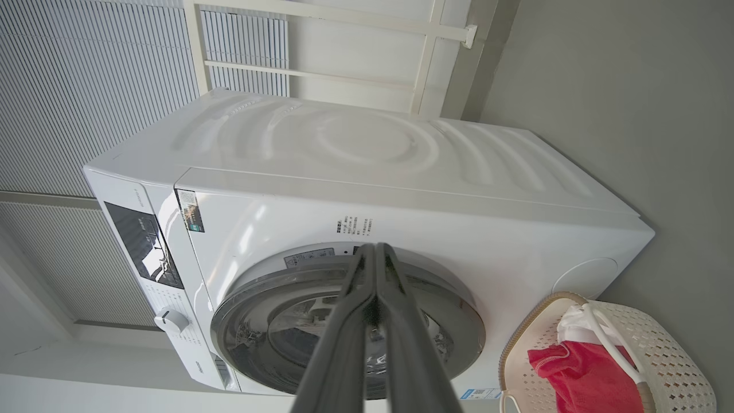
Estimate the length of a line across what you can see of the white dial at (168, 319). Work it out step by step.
Physical size: about 5.6 cm
Edge pixels: (157, 313), (183, 329)
Apparent size = sqrt((183 - 157)^2 + (329 - 313)^2) = 31 px
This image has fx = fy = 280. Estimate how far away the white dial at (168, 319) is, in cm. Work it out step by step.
Distance from the camera = focal length * physical size / apparent size = 280 * 5.6 / 31 = 50.6 cm
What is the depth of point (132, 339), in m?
2.00
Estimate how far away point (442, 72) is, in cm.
116.0
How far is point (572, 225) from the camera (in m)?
0.39
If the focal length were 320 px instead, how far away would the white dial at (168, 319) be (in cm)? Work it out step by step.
Distance from the camera = focal length * physical size / apparent size = 320 * 5.6 / 31 = 57.8 cm
